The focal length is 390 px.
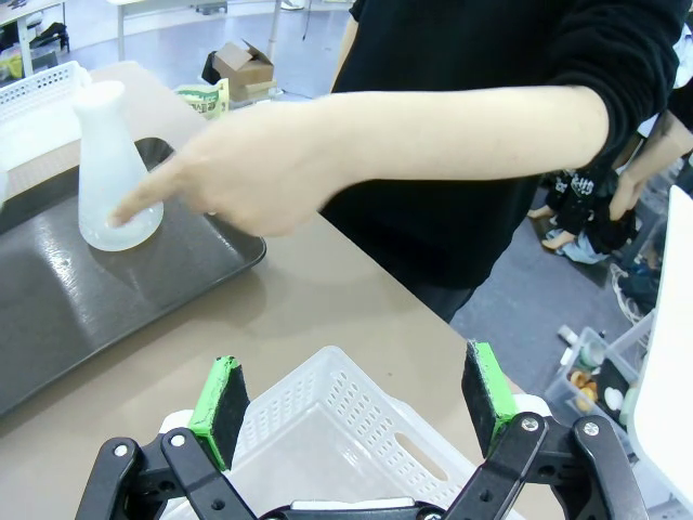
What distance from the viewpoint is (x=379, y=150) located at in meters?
0.237

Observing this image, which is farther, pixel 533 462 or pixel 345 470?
pixel 345 470

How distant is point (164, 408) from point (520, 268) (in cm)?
178.3

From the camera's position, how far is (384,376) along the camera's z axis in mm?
361

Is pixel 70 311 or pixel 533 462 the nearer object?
pixel 533 462

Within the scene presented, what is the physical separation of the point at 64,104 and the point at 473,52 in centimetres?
70.9

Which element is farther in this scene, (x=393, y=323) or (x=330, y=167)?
(x=393, y=323)

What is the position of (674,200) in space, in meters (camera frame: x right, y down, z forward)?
(0.986, -0.209, 0.881)

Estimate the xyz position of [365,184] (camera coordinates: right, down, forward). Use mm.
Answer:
(24, -118, 533)

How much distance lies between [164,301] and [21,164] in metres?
0.390

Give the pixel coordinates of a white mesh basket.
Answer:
(347,450)

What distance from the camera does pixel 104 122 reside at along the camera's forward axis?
285 millimetres

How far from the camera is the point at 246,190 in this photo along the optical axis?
0.778ft

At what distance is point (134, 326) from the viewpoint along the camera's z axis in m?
0.336

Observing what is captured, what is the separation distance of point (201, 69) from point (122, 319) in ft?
9.577

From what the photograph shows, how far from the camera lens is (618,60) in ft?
0.830

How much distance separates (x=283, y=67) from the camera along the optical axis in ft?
9.322

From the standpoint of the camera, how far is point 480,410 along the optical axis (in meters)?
0.114
